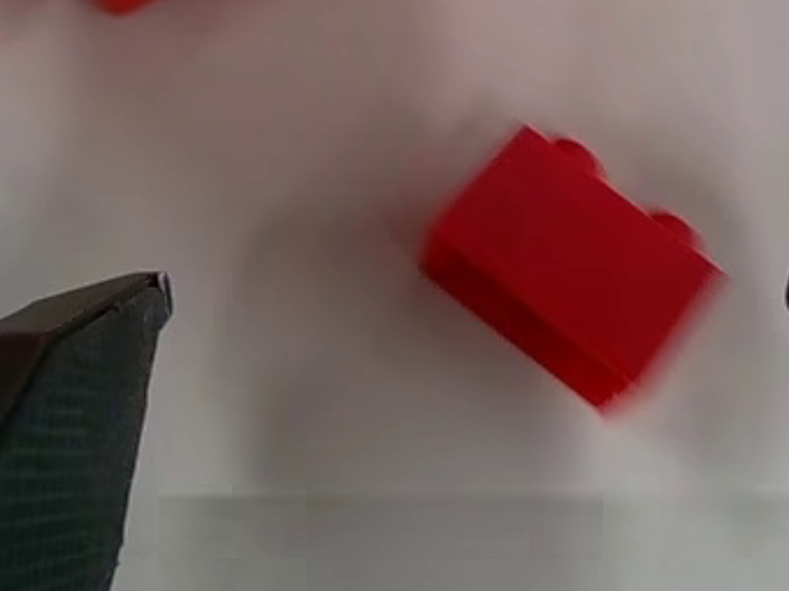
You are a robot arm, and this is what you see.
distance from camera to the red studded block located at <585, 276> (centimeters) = 10
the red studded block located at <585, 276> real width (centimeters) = 3
